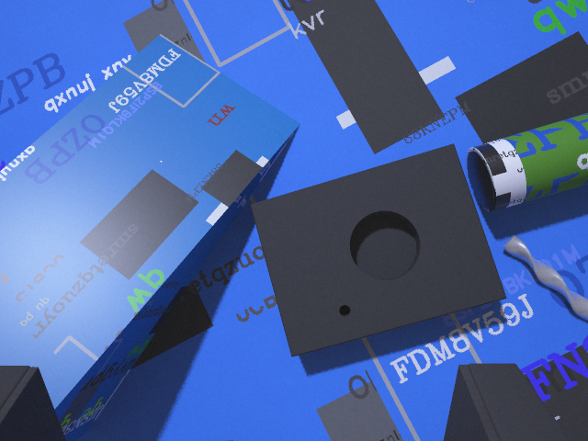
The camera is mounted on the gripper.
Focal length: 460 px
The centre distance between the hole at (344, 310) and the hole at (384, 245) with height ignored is 29 mm.
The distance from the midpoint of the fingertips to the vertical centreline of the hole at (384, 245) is 48 mm.
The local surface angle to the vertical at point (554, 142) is 72 degrees.
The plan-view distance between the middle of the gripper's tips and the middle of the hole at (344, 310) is 20 mm.
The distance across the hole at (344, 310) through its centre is 4 mm.
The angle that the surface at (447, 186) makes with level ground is 0 degrees.
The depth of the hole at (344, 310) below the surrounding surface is 6 mm.
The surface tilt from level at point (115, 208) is 21 degrees.
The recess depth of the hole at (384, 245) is 10 mm.
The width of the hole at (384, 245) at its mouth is 27 mm.
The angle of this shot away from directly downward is 9 degrees.
